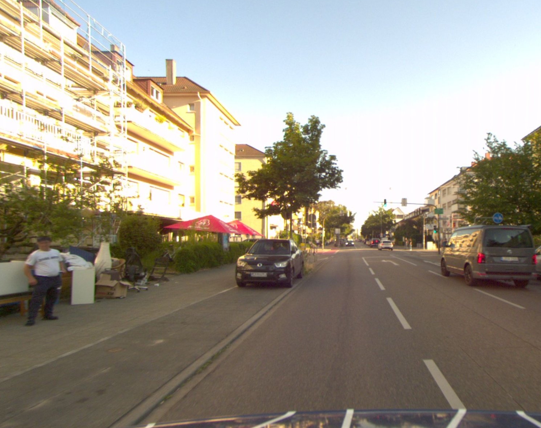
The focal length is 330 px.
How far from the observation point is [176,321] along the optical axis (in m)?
7.23

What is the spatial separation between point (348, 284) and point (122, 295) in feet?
22.3

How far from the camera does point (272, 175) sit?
14.4 m

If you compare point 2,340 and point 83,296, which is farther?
point 83,296

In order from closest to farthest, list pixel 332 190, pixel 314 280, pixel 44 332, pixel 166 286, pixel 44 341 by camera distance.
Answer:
pixel 44 341 < pixel 44 332 < pixel 166 286 < pixel 314 280 < pixel 332 190

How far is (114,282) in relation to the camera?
9892mm

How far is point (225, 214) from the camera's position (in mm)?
36205

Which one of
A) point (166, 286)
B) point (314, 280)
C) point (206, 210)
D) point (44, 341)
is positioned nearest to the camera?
point (44, 341)

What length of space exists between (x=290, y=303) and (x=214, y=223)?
47.9 ft

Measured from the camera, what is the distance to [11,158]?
15448 mm

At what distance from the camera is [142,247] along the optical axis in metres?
15.2

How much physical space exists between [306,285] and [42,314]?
24.0 ft

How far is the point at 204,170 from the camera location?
105 ft

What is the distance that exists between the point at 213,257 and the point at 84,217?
709cm

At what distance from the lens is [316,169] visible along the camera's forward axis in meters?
13.5

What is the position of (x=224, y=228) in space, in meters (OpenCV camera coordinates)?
(-2.71, 0.98, 22.34)

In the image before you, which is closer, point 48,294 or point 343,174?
point 48,294

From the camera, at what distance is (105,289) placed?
9.22m

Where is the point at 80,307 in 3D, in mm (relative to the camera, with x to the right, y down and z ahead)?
(-4125, 2160, 8577)

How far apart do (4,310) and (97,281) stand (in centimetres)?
270

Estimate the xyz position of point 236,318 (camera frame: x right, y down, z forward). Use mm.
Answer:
(-683, 2259, 7368)

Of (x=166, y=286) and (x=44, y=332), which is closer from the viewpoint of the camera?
(x=44, y=332)

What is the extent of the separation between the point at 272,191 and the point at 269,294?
286 inches
